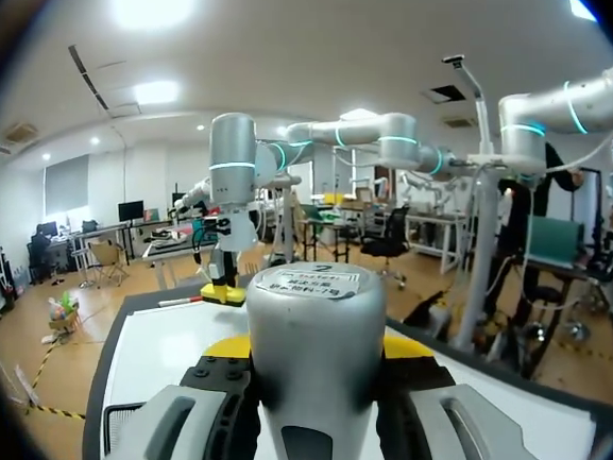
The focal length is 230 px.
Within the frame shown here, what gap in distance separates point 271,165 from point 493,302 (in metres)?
1.890

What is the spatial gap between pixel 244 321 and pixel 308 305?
1.617ft

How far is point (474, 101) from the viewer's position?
90.58 inches

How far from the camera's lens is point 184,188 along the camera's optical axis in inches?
169.53

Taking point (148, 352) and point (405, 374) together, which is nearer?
point (405, 374)

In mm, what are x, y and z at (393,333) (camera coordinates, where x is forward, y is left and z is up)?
(410, -180, -215)

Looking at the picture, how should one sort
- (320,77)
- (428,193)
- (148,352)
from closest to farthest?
(148,352) → (320,77) → (428,193)

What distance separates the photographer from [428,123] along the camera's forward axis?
3.729 meters

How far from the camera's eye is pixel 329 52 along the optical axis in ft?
6.281

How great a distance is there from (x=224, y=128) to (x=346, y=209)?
426.9cm

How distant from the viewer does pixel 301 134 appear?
0.814 meters

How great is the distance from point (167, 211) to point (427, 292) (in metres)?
4.871

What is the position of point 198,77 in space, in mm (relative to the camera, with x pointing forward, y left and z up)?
(2153, 1426, 1975)

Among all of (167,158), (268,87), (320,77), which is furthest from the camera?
(167,158)

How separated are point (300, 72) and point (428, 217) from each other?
2.653 metres

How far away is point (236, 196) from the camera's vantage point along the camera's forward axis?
41.6 cm

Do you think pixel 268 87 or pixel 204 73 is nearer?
pixel 204 73

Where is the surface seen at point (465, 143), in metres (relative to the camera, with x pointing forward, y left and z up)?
(3.506, -3.201, 1.823)

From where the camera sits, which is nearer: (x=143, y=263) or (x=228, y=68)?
(x=228, y=68)

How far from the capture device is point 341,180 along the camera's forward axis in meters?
5.247

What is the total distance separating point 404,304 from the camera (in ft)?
6.345

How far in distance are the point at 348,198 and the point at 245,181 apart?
4.384m

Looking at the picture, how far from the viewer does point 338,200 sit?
16.280 feet
